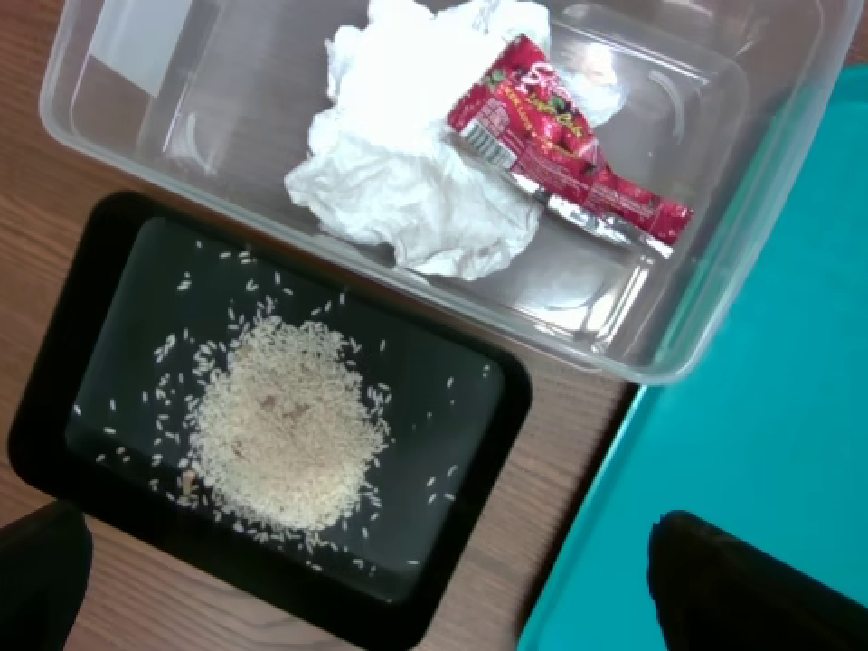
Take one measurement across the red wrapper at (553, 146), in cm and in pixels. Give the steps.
Real size ≈ 12.2 cm
Opposite edges: (484, 77), (649, 242)
Apparent size = √((649 − 484)² + (242 − 77)²) = 233 px
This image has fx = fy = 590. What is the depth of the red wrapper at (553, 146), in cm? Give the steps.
Depth = focal length × real size ÷ apparent size = 590 × 12.2 ÷ 233 = 30.9 cm
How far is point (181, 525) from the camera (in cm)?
38.0
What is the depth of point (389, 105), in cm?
32.7
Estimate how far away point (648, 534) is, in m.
0.346
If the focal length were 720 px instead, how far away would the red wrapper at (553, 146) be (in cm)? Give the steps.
Depth = focal length × real size ÷ apparent size = 720 × 12.2 ÷ 233 = 37.7 cm
